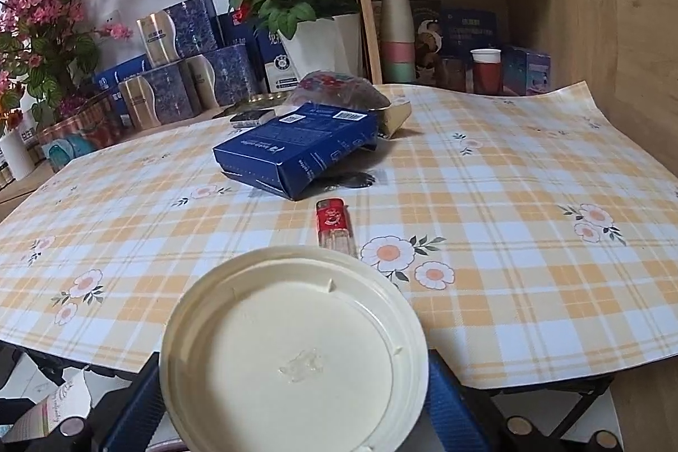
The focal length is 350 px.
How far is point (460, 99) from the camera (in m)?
0.496
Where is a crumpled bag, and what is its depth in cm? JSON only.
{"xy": [341, 85], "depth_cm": 36.6}
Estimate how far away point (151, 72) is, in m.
0.765
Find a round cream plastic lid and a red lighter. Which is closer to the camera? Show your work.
Round cream plastic lid: pixel (295, 377), depth ≈ 11.3 cm
Red lighter: pixel (333, 222), depth ≈ 26.4 cm
Comparison: 11.3 < 26.4
Closer to the camera: round cream plastic lid
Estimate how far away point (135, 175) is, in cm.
48.3
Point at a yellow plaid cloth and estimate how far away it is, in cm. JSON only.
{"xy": [491, 219], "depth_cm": 24.8}
